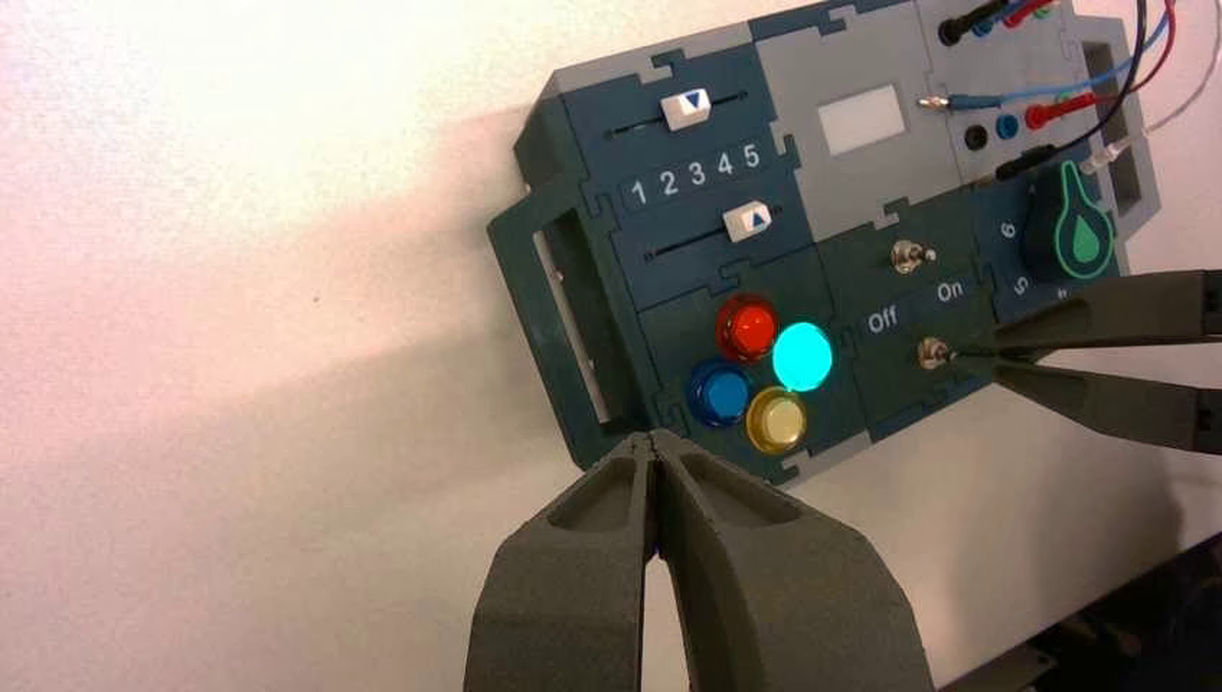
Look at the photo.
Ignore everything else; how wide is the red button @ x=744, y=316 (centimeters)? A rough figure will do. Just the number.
3
